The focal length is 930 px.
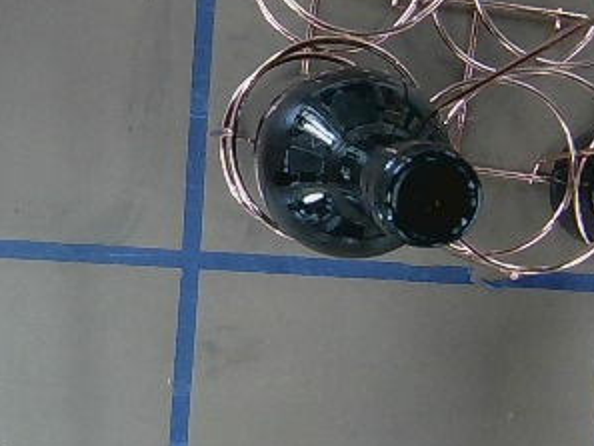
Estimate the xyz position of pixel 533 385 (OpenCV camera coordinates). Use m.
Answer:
(0.128, 0.089, 0.524)

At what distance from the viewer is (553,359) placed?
0.525m

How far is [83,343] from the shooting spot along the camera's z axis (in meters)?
0.487

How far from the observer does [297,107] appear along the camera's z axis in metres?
0.336

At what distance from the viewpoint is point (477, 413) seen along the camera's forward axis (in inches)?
20.51

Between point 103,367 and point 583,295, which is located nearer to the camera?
point 103,367

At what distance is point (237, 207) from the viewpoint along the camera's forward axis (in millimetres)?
494

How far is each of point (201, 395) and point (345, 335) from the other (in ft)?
0.276

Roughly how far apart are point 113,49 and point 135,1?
27 mm

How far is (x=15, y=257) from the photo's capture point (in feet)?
1.570

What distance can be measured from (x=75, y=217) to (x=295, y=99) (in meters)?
0.188

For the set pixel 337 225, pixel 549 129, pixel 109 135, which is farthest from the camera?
pixel 549 129

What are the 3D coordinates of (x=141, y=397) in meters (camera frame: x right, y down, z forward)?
(-0.084, 0.094, 0.494)

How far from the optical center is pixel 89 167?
481 mm

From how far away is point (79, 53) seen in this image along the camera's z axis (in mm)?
476

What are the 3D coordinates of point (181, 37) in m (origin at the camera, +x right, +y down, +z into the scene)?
(-0.061, -0.097, 0.483)

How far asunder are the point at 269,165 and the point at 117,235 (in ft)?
0.565

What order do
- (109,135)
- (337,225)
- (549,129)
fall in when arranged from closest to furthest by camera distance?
(337,225), (109,135), (549,129)

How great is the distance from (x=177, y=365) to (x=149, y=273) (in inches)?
2.05

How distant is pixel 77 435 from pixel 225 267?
4.77 inches

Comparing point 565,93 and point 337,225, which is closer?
point 337,225

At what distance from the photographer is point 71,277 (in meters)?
0.484
